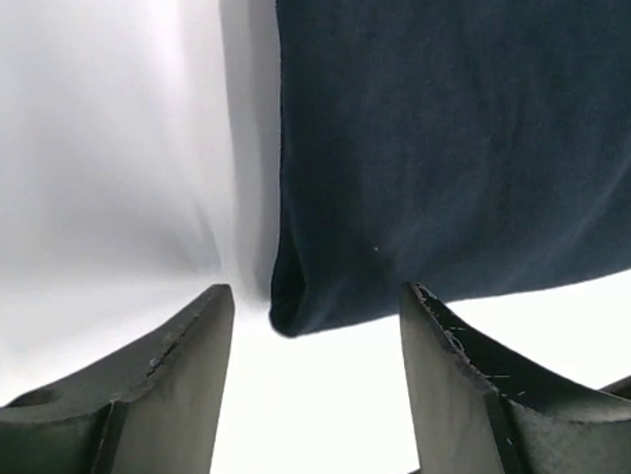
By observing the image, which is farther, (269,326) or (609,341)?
(609,341)

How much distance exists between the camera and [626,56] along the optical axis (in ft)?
0.553

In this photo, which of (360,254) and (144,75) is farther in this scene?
(360,254)

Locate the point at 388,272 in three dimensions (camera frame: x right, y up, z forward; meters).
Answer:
(0.022, -0.010, 0.164)

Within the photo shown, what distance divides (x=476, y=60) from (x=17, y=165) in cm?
12.1

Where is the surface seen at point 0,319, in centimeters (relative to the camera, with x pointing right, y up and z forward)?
(-7.6, -2.0, 13.0)

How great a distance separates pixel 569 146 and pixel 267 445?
13.8 cm

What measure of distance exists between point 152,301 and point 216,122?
0.166 feet

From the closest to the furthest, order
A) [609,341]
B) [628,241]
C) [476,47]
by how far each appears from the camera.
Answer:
[476,47] < [628,241] < [609,341]

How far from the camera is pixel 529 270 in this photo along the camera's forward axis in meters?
0.192

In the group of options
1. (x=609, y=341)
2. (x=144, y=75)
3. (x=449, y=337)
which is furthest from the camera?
(x=609, y=341)

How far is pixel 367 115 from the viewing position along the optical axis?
0.143m

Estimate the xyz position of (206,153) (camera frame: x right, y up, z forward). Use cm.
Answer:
(-2.8, 2.2, 13.8)

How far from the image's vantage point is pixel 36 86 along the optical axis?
11.7cm

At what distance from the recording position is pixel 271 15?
134mm

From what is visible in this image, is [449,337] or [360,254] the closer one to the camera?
[449,337]

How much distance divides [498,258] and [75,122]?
134 mm

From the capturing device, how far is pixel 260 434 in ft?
0.581

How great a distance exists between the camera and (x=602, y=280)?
23.0 cm

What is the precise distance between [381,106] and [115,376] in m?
0.095

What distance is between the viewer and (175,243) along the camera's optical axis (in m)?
0.143

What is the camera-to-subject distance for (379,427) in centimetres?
19.9

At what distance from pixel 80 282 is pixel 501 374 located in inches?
4.01
